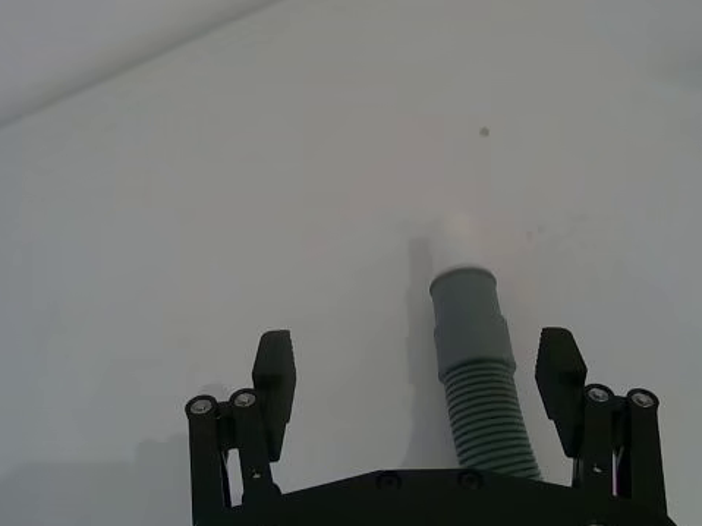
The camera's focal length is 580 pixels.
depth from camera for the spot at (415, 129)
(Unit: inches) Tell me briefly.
The spot at (415, 129) is at a depth of 12.1in.
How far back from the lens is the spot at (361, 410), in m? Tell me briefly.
Along the camera's viewing axis, the spot at (361, 410) is 0.219m out.
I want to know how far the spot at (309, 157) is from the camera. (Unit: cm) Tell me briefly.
From the lens, the spot at (309, 157) is about 30.6cm away.
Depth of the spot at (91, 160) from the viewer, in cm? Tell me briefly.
In camera coordinates, the spot at (91, 160) has a depth of 32.7cm.
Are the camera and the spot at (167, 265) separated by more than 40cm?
no
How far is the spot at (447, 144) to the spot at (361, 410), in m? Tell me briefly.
A string stretched from the spot at (447, 144) to the spot at (361, 410) would measure 0.148m.
